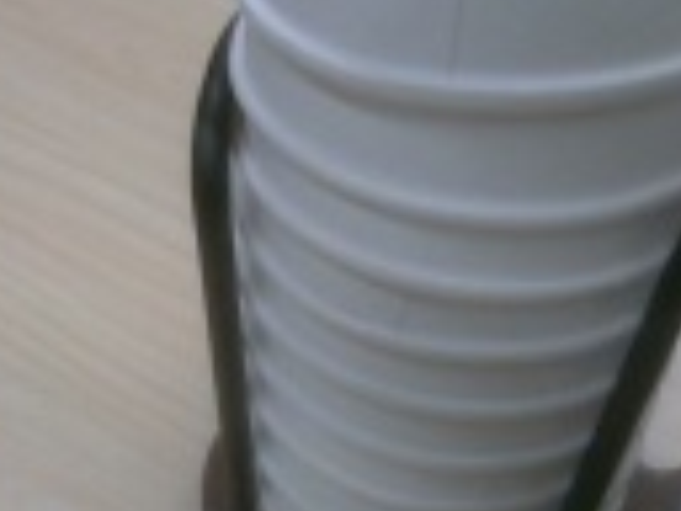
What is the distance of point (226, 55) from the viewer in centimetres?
20.0

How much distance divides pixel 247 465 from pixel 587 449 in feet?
0.24

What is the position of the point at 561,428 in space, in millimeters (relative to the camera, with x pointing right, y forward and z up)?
(38, 201, -30)

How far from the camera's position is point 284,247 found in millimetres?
198

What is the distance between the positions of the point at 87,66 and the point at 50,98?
0.99 inches

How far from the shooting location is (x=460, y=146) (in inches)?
6.59

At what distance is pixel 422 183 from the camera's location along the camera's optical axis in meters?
0.17

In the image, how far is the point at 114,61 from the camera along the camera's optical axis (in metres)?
0.45

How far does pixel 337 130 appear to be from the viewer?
178 millimetres

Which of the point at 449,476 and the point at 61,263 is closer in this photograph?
the point at 449,476

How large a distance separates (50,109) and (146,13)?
0.251 ft

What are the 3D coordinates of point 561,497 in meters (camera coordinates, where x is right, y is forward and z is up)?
(0.041, 0.217, -0.046)

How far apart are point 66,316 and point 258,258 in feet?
0.50

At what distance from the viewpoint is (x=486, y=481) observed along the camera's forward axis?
0.21 metres

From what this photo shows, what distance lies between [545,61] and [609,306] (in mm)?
45

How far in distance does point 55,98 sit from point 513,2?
302 millimetres

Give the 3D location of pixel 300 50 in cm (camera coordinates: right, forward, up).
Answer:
(-0.6, 17.4, 3.0)

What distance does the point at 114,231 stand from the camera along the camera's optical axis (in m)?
0.37

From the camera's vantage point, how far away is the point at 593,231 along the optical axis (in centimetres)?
17.5
